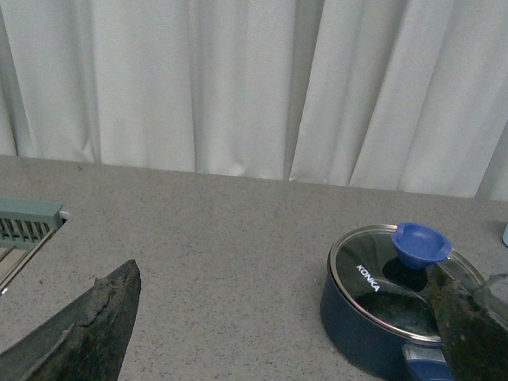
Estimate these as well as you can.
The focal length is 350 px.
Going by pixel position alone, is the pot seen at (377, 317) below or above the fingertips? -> below
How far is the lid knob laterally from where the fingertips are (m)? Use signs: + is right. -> +0.173
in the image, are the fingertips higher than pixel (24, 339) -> yes
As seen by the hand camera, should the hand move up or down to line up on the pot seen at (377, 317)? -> down
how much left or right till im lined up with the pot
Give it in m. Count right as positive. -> +0.113
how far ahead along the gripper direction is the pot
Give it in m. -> 0.155
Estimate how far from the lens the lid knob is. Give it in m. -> 0.364
